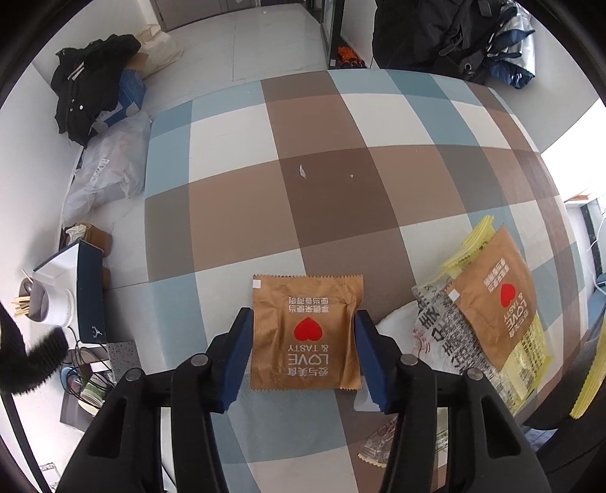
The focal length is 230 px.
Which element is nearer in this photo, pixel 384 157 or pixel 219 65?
pixel 384 157

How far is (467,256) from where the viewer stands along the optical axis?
104 millimetres

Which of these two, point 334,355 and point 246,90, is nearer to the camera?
point 334,355

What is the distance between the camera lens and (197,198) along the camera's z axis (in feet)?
0.456

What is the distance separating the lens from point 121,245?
1.868 feet

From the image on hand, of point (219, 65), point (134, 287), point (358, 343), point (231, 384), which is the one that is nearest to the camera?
point (231, 384)

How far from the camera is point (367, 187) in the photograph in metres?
0.142

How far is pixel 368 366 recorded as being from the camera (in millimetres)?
84

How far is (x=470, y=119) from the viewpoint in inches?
6.41

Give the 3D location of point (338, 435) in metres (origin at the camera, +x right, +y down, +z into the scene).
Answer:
(0.022, 0.106, 0.109)

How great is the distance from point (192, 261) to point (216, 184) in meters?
0.053

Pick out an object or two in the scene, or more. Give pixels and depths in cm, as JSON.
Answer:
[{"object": "brown packet", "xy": [306, 332], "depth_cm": 11.1}]

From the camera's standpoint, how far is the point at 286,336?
0.111m

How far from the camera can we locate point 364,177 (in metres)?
0.143

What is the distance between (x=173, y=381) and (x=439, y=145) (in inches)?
8.87

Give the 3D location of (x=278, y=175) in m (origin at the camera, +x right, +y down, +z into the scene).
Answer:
(-0.015, -0.053, 0.143)

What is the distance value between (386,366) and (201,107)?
0.731ft

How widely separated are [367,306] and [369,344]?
0.132ft
